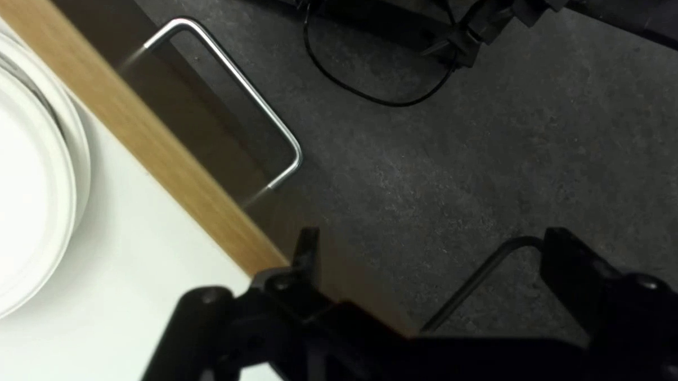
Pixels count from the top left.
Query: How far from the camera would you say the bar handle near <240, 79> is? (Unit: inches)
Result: 8.7 inches
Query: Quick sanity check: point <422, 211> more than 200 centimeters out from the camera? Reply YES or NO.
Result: NO
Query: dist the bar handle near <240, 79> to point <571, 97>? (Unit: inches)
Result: 38.3 inches
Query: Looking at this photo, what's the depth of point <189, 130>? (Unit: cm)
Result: 18.8 centimeters
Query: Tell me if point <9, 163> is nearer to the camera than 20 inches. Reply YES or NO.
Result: YES
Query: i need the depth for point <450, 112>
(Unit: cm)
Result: 95.2 centimeters
